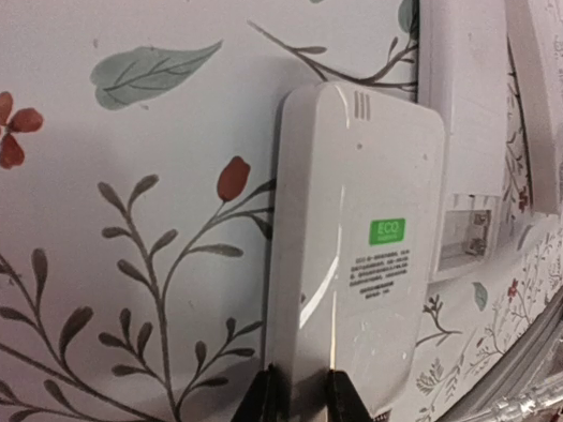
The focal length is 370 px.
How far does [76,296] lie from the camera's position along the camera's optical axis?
0.234ft

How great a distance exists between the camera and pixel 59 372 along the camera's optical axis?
70mm

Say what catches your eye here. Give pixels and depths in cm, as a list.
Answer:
- white remote (357, 258): 9.2 cm

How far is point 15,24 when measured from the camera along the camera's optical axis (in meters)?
0.055

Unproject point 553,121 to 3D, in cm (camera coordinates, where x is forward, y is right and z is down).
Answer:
(17.1, 16.1, -5.2)

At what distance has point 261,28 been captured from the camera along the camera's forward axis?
8.6 cm

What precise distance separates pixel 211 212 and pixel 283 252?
20 mm

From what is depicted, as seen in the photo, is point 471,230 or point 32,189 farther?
point 471,230

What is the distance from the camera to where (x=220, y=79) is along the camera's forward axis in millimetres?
83

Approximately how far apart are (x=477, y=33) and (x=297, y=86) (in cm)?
7.9

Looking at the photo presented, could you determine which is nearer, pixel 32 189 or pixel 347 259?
pixel 32 189

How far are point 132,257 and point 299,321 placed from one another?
0.137 ft

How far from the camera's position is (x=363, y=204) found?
90 millimetres

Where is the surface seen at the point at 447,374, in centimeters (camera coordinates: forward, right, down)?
(17.3, 9.0, 9.1)

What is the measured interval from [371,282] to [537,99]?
0.540ft

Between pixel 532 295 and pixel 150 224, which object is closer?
pixel 150 224

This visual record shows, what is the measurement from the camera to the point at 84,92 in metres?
0.066

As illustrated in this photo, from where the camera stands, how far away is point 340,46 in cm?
10.1
